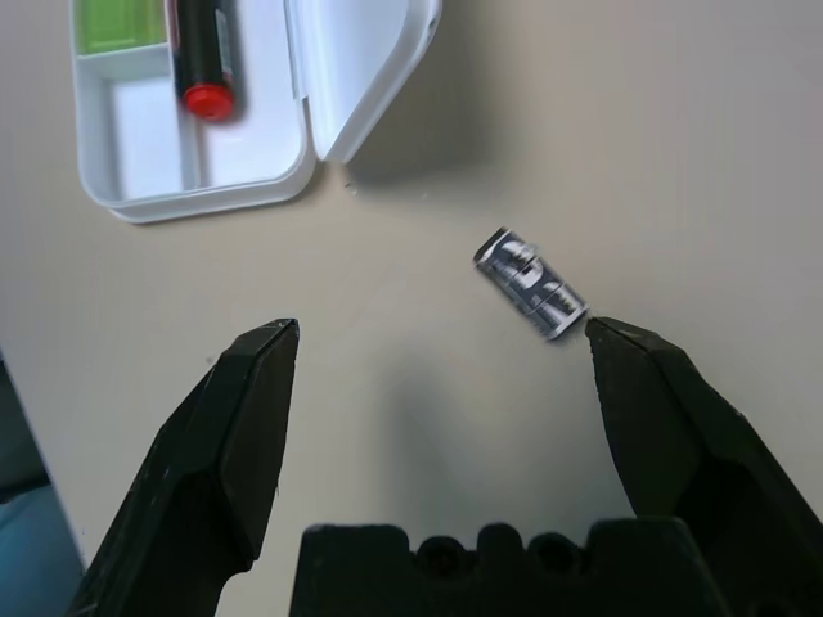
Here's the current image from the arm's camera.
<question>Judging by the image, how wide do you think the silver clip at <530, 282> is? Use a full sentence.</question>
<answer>The width across the silver clip at <530, 282> works out to 1.9 centimetres.</answer>
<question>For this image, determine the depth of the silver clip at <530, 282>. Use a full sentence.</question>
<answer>The silver clip at <530, 282> is at a depth of 18.1 centimetres.</answer>
